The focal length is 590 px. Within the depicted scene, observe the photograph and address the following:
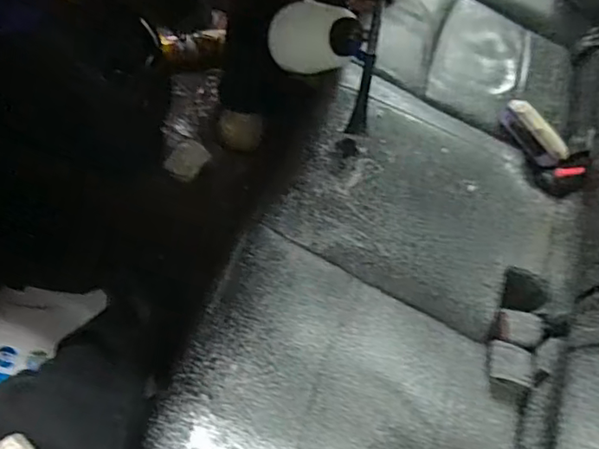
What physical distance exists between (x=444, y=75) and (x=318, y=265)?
1.574ft

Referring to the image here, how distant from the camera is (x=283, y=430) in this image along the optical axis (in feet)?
2.385

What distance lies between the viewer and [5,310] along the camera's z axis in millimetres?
1032

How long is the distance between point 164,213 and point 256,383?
522 mm

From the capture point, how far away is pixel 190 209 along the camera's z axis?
1166mm

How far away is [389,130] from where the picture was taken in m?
0.961

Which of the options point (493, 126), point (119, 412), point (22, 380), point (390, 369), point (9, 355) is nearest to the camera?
point (22, 380)

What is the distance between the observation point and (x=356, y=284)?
0.852 meters

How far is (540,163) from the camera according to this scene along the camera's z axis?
1.055 metres

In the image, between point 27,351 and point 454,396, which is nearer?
point 454,396

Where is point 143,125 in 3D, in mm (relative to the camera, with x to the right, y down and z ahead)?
(-291, -185, 1063)

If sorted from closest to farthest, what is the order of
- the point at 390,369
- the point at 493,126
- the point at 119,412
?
the point at 119,412 → the point at 390,369 → the point at 493,126

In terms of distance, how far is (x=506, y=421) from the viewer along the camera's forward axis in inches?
32.20

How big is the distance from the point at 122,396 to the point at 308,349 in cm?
24.4

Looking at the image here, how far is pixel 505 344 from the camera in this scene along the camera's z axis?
85.9cm

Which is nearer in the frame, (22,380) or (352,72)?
(22,380)

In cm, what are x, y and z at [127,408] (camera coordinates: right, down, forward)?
(-21.1, 22.5, 70.2)

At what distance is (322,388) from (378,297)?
0.163m

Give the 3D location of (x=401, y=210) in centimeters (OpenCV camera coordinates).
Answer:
(14.9, -2.1, 90.0)

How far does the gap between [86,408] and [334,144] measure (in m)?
0.521

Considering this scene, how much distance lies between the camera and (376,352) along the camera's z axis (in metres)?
0.811

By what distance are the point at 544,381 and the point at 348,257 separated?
0.307 metres

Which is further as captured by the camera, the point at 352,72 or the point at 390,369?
the point at 352,72
